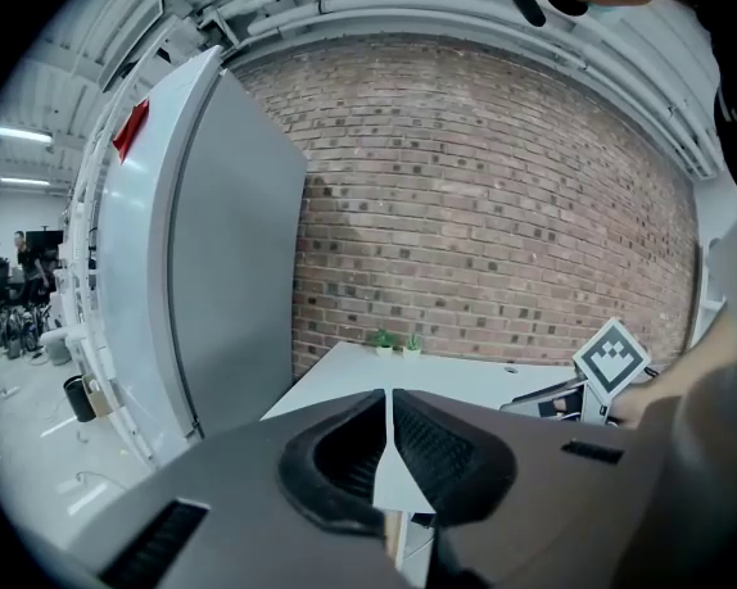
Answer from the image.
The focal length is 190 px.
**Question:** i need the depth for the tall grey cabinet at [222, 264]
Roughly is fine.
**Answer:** 41 cm

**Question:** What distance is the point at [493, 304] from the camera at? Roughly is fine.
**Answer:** 70 cm

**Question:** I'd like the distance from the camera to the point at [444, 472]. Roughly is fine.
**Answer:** 6 cm

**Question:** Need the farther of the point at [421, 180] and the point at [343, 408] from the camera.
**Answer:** the point at [421, 180]

